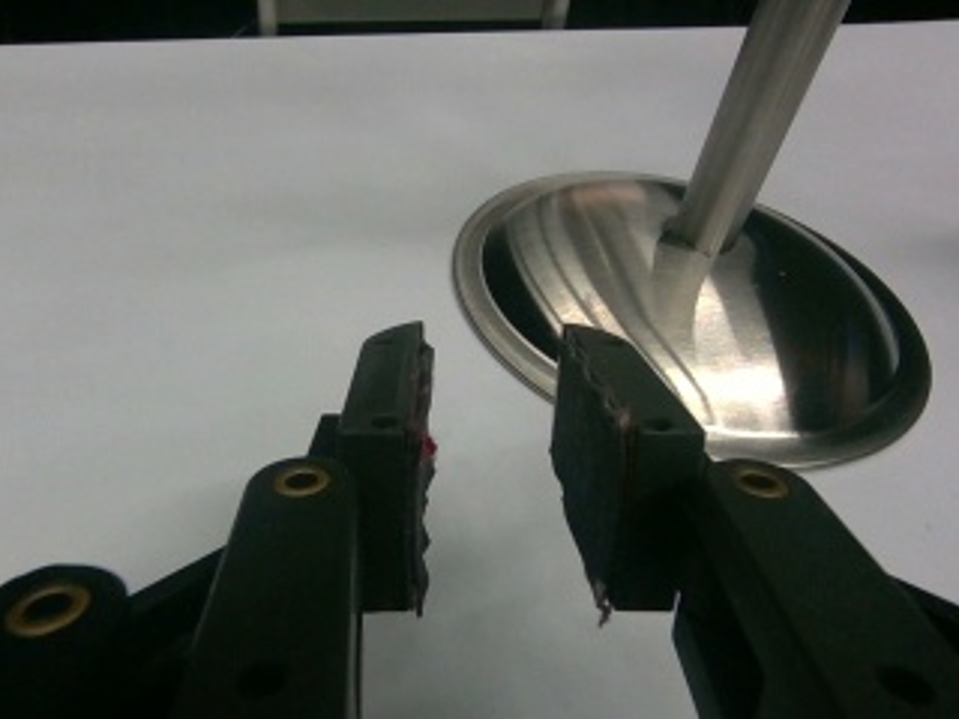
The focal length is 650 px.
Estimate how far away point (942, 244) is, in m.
0.248
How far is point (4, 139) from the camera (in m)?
0.246
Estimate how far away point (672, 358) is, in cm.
17.7
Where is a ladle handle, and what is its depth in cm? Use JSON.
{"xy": [738, 142], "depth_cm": 16.7}
